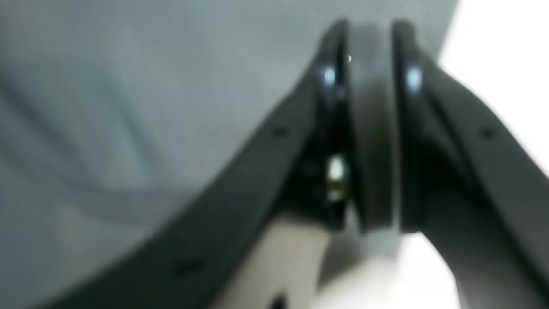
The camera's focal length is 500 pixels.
### From this vantage point, how far off is pixel 142,158 (cm)? Round it.
18 centimetres

### Distance of pixel 388,197 from the lens (cm)? Round it.
10 centimetres

### What's the camera's distance to pixel 152,111 (cm)? Round it.
18 centimetres

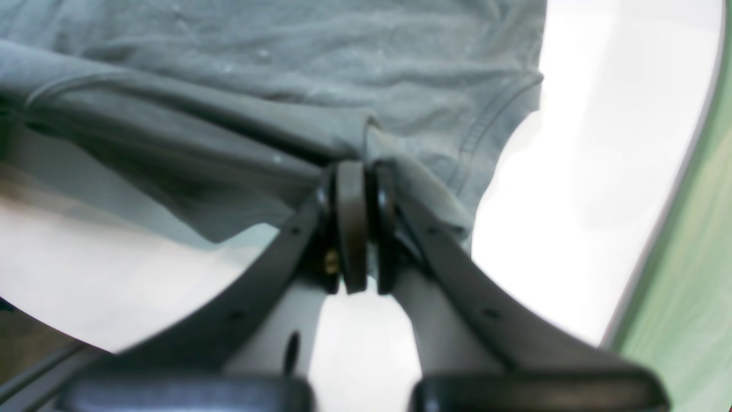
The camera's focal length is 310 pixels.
### From this vantage point, how far off is pixel 692,45 (cm)? Round it.
23 centimetres

### Distance of pixel 605,299 from the lens (cm)? Round it.
25 centimetres

### What's the camera's distance to pixel 615,101 (cm)? Round it.
23 centimetres

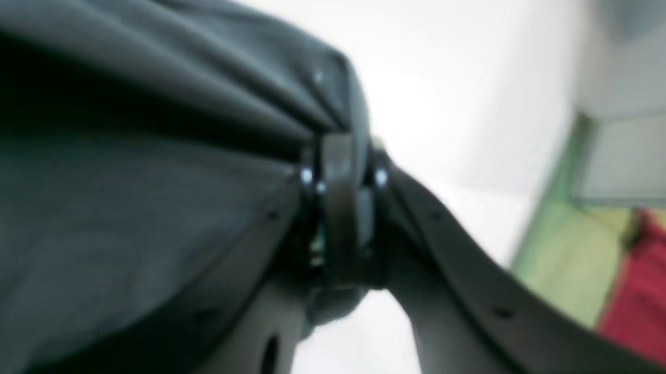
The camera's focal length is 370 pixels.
### From this vantage point, how far off is pixel 514,58 (cm)? Round it.
34 centimetres

### Distance of pixel 587,250 from the lens (cm)? Round it.
41 centimetres

### What's the camera's distance to pixel 600,263 (cm)? Round it.
42 centimetres

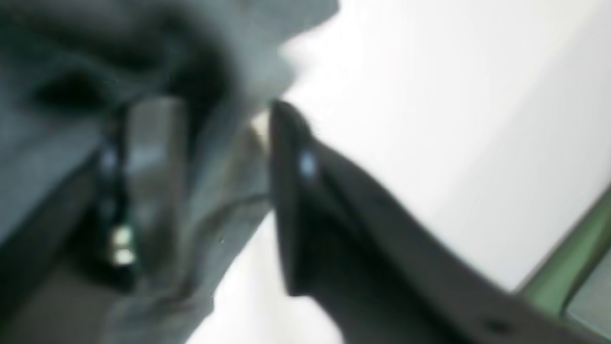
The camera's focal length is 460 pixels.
### From this vantage point, how far off is pixel 580,243 (cm)? Round it.
35 centimetres

### Distance of pixel 486,11 from the lens (cm)? Round it.
25 centimetres

### What's the camera's distance to pixel 600,99 (cm)? Round it.
33 centimetres

